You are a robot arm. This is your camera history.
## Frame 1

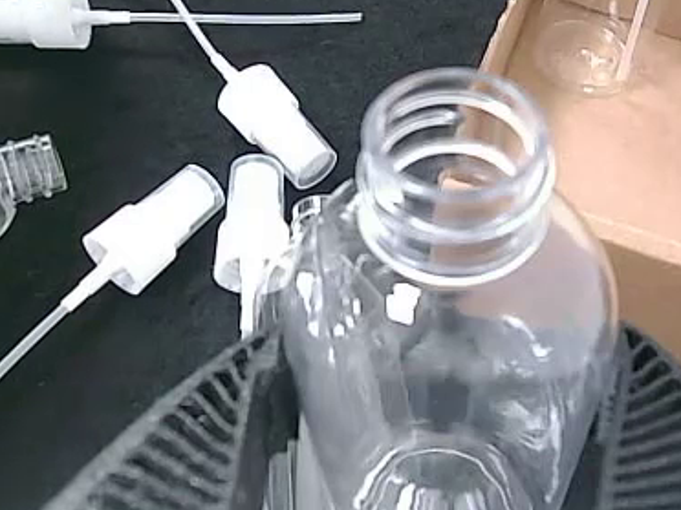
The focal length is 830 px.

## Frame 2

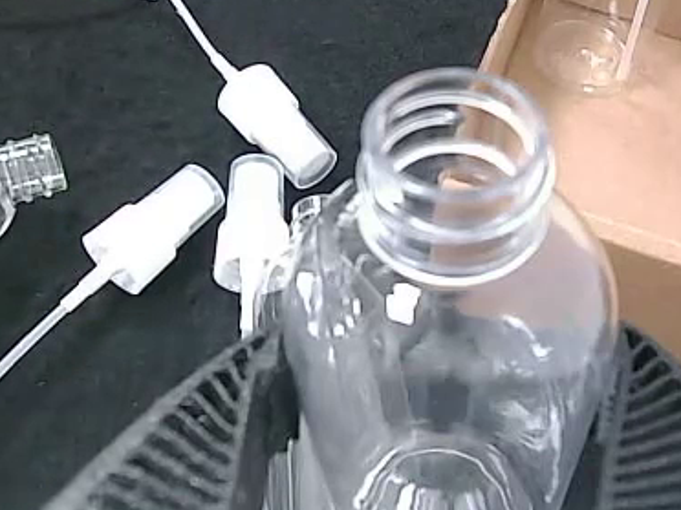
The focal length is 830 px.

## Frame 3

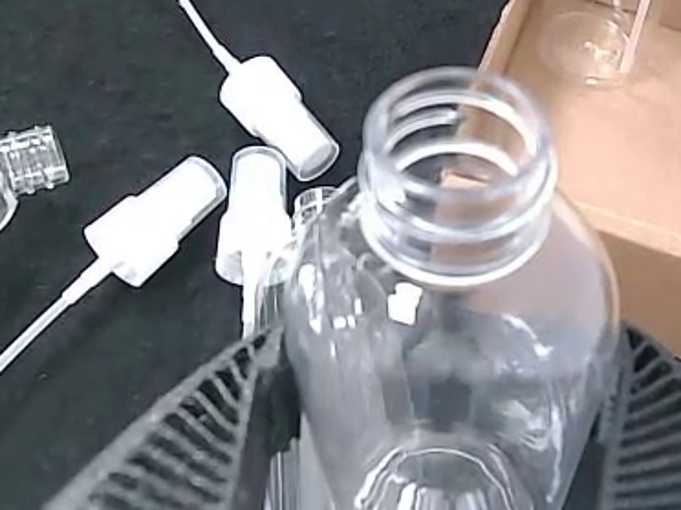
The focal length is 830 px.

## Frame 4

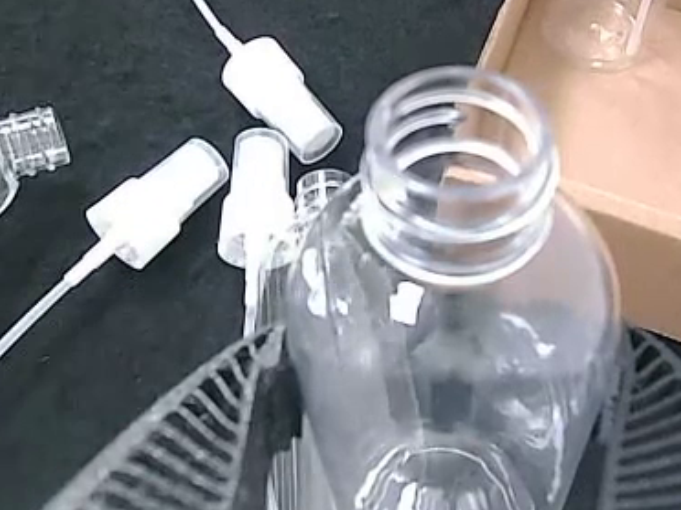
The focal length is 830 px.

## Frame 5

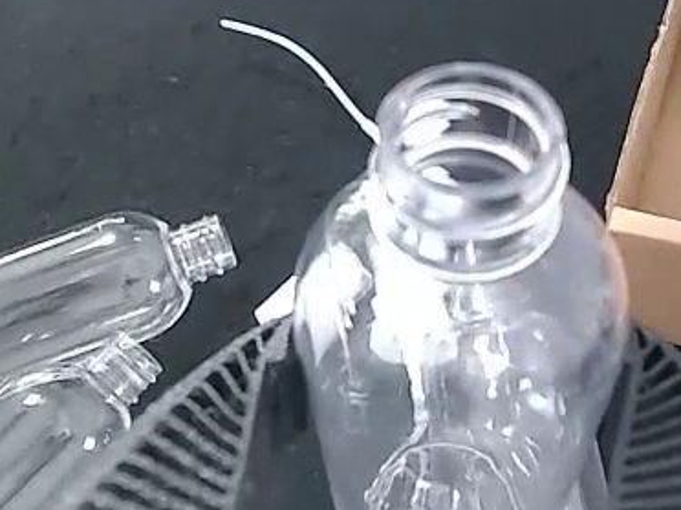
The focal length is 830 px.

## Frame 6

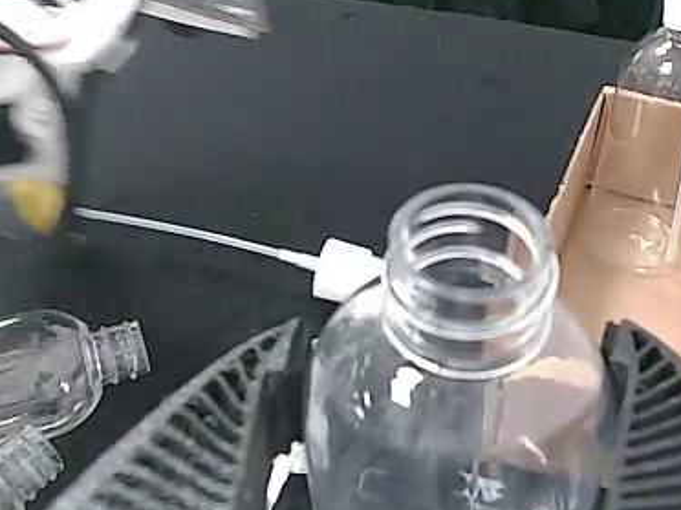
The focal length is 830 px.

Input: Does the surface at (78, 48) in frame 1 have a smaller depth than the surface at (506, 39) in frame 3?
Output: no
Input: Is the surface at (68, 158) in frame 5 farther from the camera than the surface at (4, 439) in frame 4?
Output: yes
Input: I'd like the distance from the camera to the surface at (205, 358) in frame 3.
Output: 25.6 cm
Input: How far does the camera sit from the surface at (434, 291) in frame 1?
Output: 10.9 cm
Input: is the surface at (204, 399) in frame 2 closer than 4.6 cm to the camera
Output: no
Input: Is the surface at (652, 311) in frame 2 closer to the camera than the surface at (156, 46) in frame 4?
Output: yes
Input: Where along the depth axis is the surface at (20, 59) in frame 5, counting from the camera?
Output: 35.3 cm
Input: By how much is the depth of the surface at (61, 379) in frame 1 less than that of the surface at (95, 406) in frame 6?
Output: 4.2 cm
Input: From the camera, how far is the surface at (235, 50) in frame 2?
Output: 32.2 cm
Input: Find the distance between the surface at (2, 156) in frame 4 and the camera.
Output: 27.0 cm
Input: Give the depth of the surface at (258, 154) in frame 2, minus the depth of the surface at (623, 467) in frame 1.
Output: 18.6 cm
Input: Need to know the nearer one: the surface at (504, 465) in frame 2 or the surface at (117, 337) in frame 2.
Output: the surface at (504, 465) in frame 2
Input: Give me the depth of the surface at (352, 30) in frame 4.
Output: 31.4 cm
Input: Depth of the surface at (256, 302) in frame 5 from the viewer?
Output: 28.3 cm
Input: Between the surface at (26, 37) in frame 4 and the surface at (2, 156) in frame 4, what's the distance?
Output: 6.4 cm
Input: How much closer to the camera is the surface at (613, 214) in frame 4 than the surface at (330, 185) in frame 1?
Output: 7.6 cm
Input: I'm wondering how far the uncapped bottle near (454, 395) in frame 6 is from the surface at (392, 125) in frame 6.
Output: 31.6 cm
